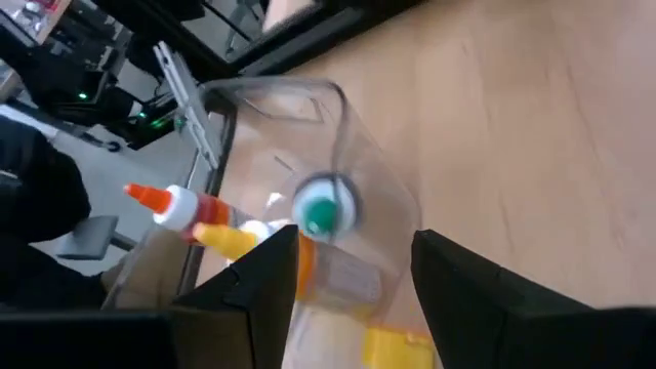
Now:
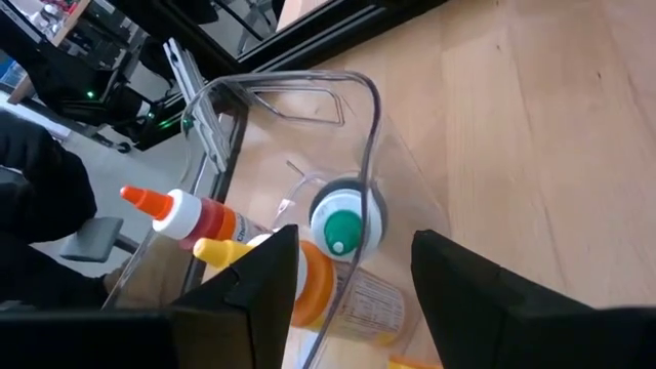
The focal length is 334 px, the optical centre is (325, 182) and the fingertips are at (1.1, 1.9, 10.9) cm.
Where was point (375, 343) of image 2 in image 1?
[355, 315]
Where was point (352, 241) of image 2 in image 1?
[327, 223]
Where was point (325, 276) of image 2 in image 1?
[307, 256]
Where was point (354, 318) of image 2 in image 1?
[336, 293]
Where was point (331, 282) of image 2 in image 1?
[312, 261]
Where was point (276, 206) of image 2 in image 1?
[266, 198]
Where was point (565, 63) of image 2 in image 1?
[521, 64]
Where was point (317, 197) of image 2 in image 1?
[299, 187]
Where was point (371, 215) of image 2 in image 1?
[344, 202]
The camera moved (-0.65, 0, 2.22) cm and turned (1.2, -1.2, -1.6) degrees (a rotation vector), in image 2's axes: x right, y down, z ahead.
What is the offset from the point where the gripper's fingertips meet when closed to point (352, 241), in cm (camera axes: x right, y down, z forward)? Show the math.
In image 1: (327, 223)
Lens distortion: small
Without the rotation = (327, 223) rotated by (-1.2, 1.2, 1.6) degrees = (333, 230)
Parallax in x = 333 - 352 = -19 px
Pixels from centre = 333 - 325 = 8 px
Depth = (focal length × move right - pixels from centre × move ahead) / parallax = (334 × (-0.65) - 8 × 2.22) / (-19) = (-217.1 - 17.76) / (-19) = -234.86 / (-19) = 12.4 cm
Right of the camera = (x - centre x) × depth / focal length = (352 - 325) × 12.4 / 334 = 1.0 cm
Down from the camera = (y - centre y) × depth / focal length = (241 - 182) × 12.4 / 334 = 2.2 cm
Offset = (right, down, depth) - fingertips = (1.0, 2.2, 12.4) - (1.1, 1.9, 10.9) = (-0.1, 0.3, 1.5) cm
Between the fingers? maybe
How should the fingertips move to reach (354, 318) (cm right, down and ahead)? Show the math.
In image 1: (336, 293)
Lens distortion: small
Without the rotation = (336, 293) rotated by (-1.2, 1.2, 1.6) degrees = (340, 301)
Parallax in y = 301 - 318 = -17 px
Pixels from centre = 301 - 182 = 119 px
Depth = (focal length × move down - pixels from centre × move ahead) / parallax = (334 × 0 - 119 × 2.22) / (-17) = (0 - 264.18) / (-17) = -264.18 / (-17) = 15.5 cm
Right of the camera = (x - centre x) × depth / focal length = (354 - 325) × 15.5 / 334 = 1.3 cm
Down from the camera = (y - centre y) × depth / focal length = (318 - 182) × 15.5 / 334 = 6.3 cm
Offset = (right, down, depth) - fingertips = (1.3, 6.3, 15.5) - (1.1, 1.9, 10.9) = (0.2, 4.4, 4.6) cm
Between the fingers? no
